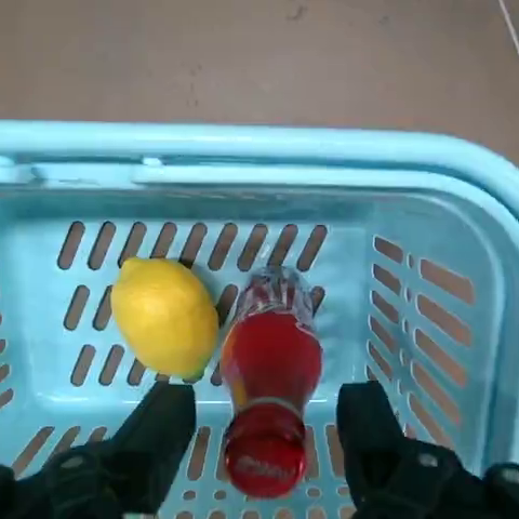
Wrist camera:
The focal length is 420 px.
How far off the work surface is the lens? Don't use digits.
thirty-one centimetres
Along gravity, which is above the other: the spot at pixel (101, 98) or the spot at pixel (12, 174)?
the spot at pixel (12, 174)
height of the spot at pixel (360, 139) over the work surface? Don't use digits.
eighteen centimetres
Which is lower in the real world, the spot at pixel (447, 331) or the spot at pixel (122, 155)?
the spot at pixel (447, 331)
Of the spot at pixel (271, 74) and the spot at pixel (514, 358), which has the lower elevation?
the spot at pixel (271, 74)
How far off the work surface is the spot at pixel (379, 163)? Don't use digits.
eighteen centimetres
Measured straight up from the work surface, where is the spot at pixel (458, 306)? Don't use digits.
thirteen centimetres
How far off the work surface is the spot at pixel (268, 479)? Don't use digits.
nineteen centimetres
